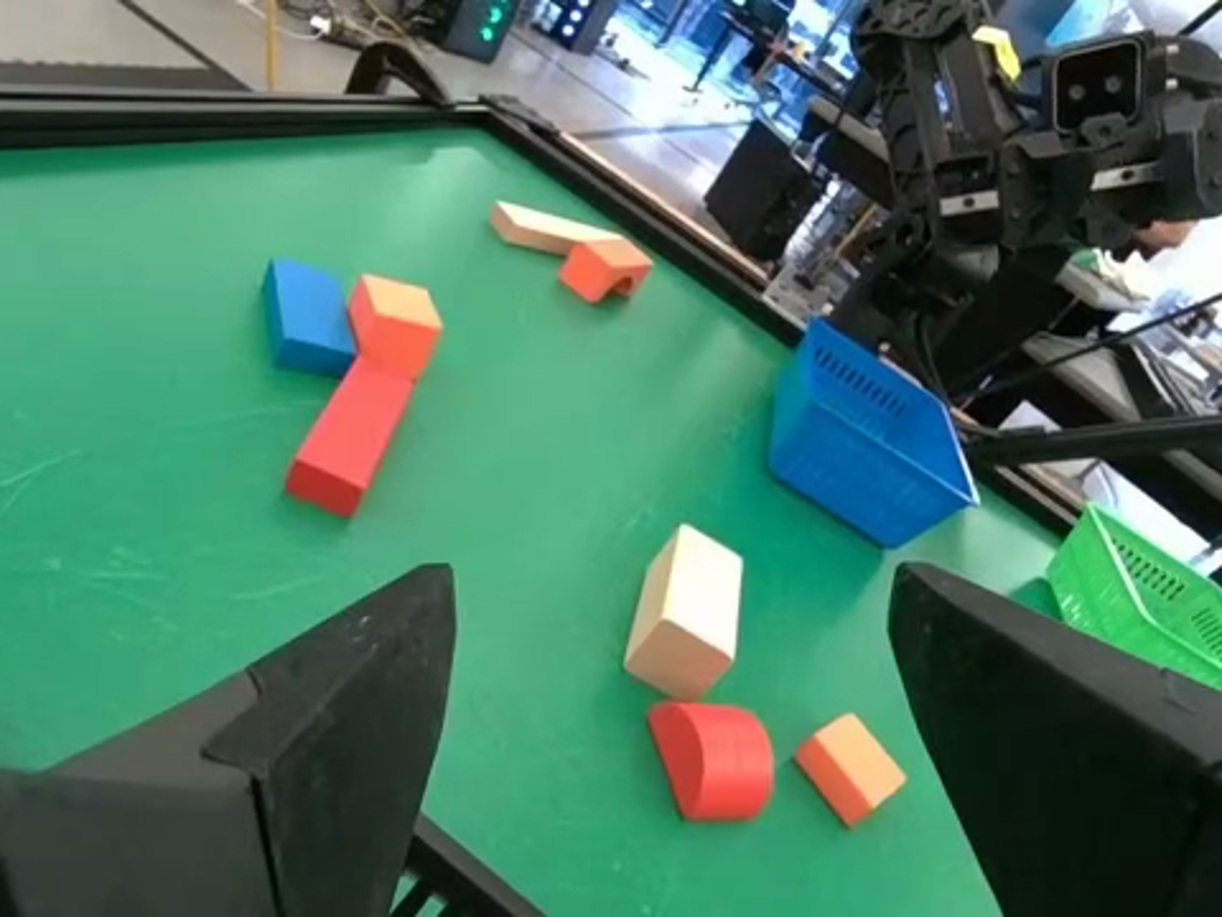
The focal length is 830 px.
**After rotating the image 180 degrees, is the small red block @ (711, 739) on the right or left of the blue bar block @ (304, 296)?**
left

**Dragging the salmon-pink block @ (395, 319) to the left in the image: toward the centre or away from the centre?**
away from the centre

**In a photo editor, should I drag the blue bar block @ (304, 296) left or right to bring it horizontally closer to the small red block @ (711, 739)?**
right

